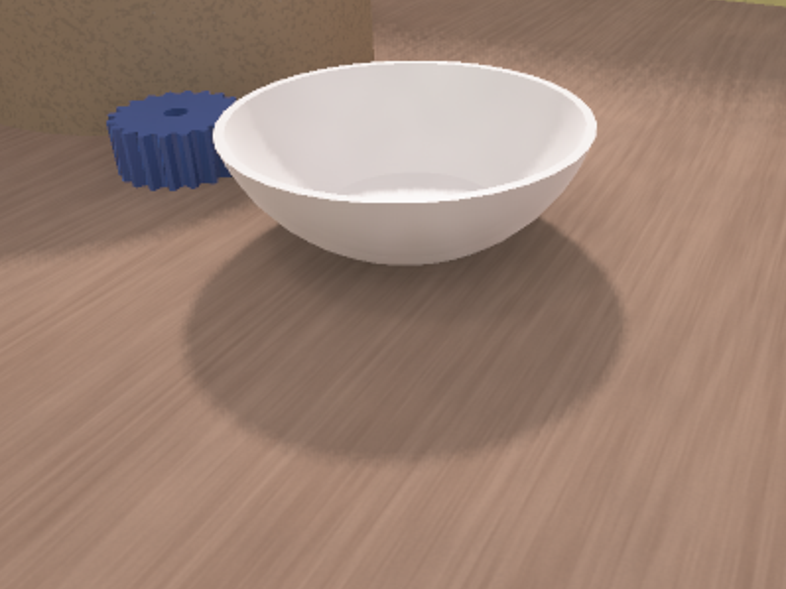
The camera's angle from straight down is 56°.
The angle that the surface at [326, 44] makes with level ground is 90°.
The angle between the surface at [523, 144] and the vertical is 37°.
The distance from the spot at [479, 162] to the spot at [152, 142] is 115 mm.
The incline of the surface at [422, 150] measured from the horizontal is 42°.
